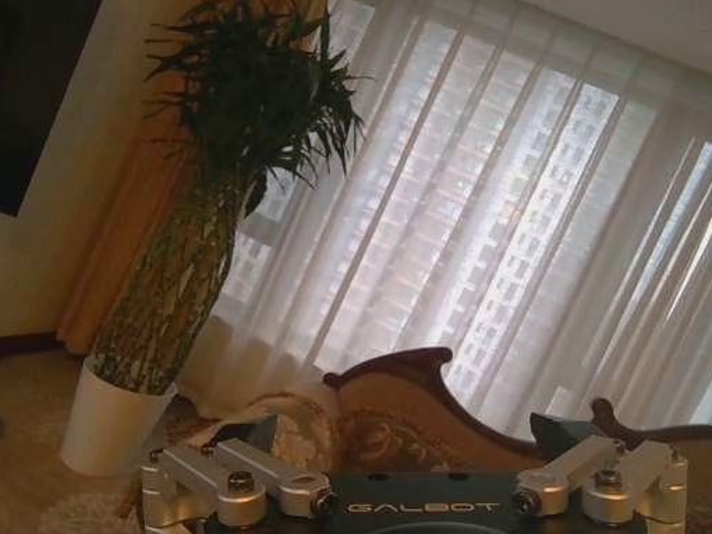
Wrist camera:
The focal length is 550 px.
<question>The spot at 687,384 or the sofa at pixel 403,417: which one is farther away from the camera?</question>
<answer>The spot at 687,384.</answer>
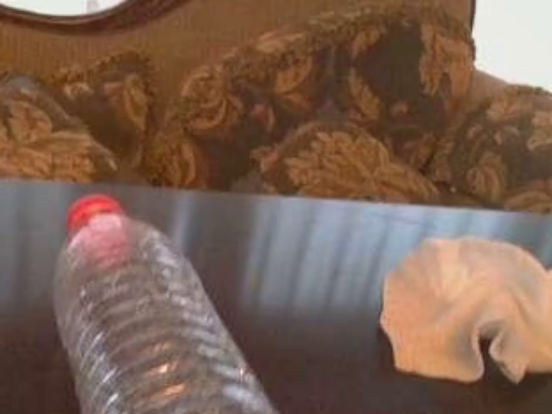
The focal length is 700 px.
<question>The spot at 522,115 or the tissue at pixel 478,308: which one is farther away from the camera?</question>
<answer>The spot at 522,115.</answer>
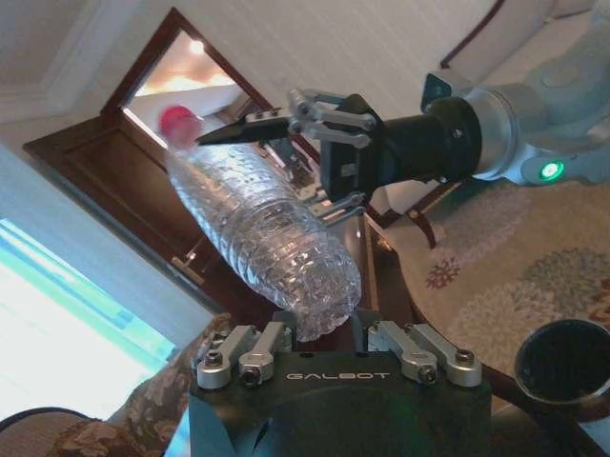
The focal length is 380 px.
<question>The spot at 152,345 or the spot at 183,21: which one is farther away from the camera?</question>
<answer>The spot at 152,345.</answer>
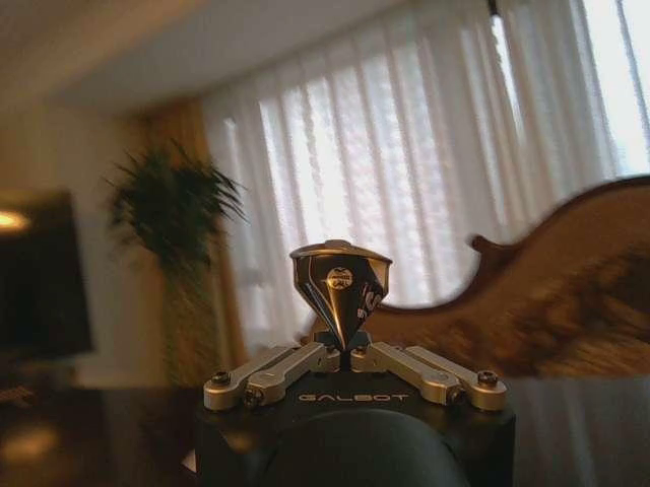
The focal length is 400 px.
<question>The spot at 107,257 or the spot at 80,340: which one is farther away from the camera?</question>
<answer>The spot at 107,257.</answer>
